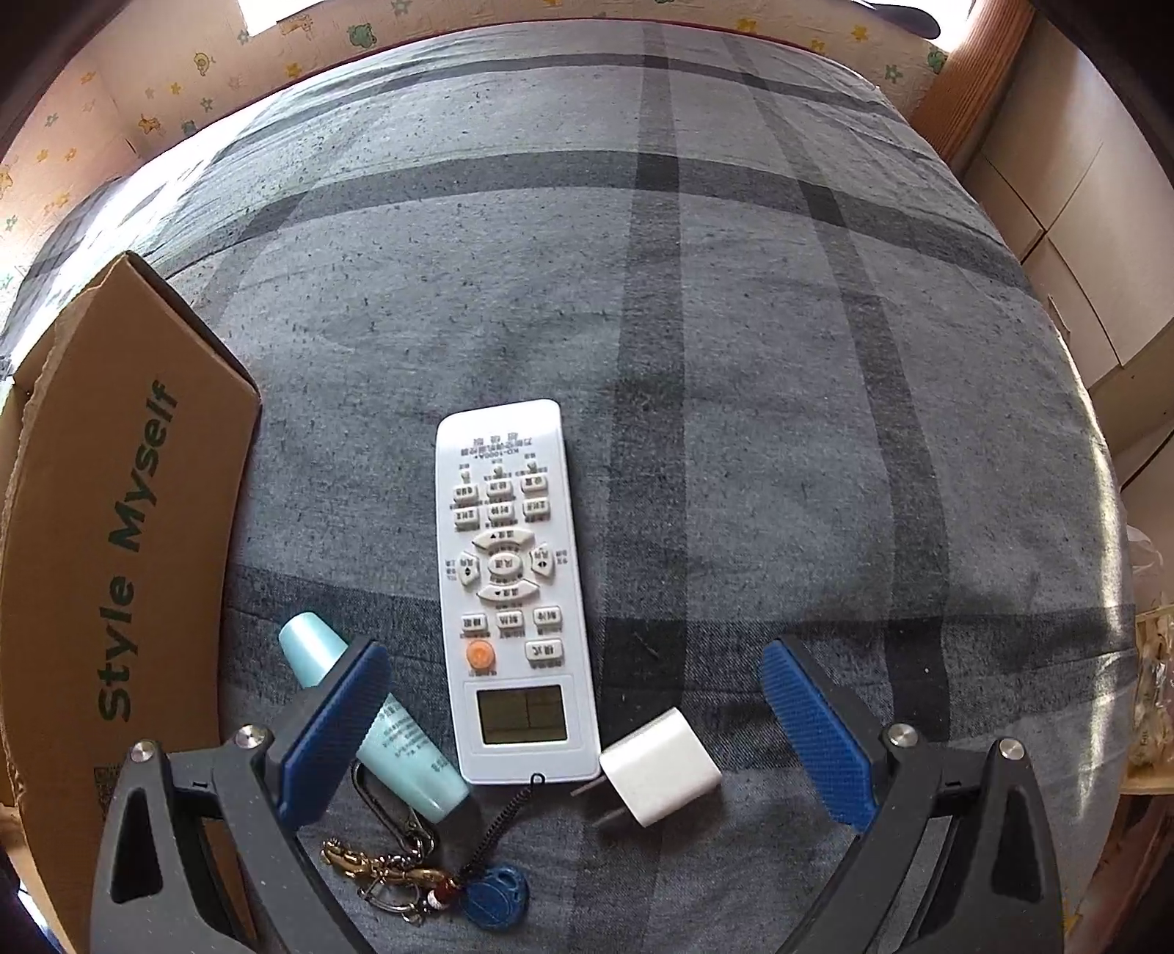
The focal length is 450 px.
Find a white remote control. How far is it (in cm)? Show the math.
Pixel: (514, 588)
Edges: (441, 604), (580, 588)
Size in pixels = sqrt((580 - 441)^2 + (604 - 588)^2) = 140 px
True size: about 4.6 cm
Distance from the camera = focal length * true size / size in pixels = 450 * 4.6 / 140 = 14.8 cm
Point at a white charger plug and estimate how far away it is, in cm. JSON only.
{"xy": [659, 777], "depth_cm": 11.3}
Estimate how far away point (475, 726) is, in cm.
13.1
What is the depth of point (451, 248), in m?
0.213
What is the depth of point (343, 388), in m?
0.184
